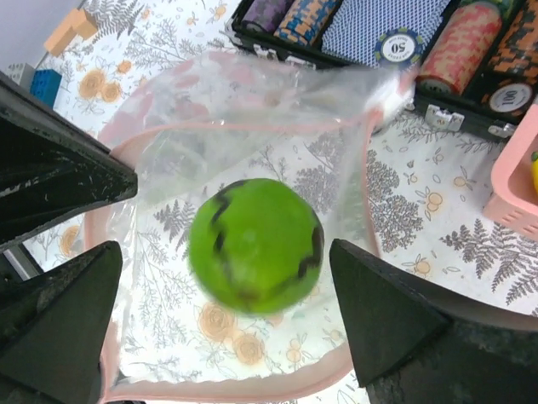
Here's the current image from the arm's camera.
1. Locate the green watermelon and estimate the distance from the camera (inches).
(256, 247), 7 in
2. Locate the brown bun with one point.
Can't see any brown bun.
